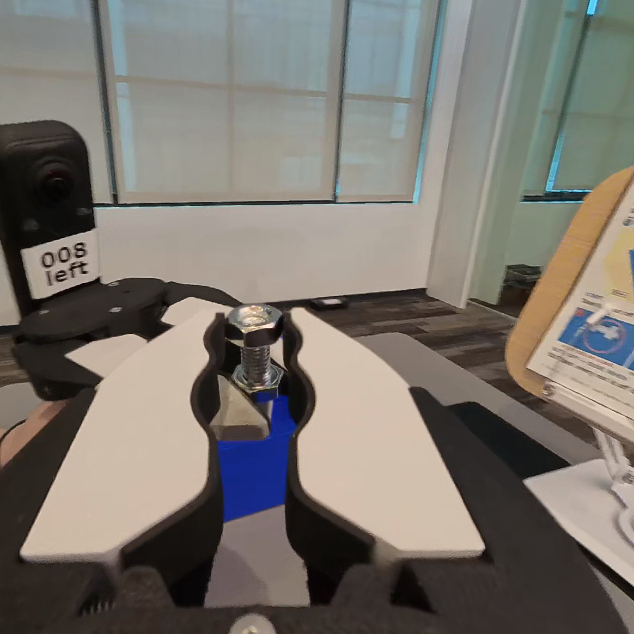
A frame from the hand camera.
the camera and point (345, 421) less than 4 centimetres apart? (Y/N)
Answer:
N
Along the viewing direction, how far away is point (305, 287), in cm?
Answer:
338.1 centimetres
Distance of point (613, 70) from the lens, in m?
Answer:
4.166 metres
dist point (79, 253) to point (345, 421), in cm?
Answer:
18.9 centimetres
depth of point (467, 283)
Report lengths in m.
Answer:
3.547 metres
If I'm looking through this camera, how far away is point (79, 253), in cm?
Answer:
21.4 centimetres
